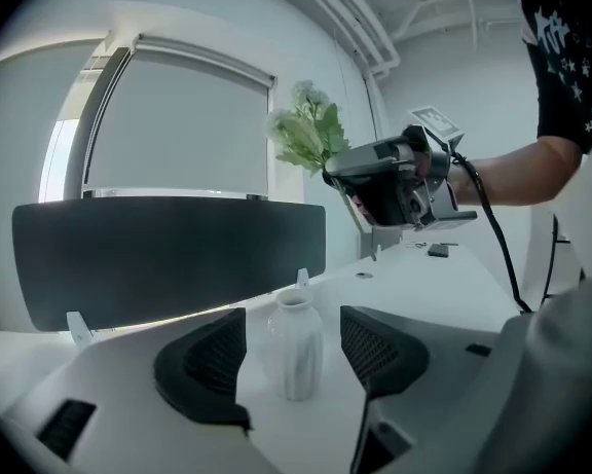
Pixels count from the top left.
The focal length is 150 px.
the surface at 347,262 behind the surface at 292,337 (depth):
69 cm
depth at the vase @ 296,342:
13 cm
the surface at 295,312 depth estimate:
14 cm
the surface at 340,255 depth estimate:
77 cm
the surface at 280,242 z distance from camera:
40 cm
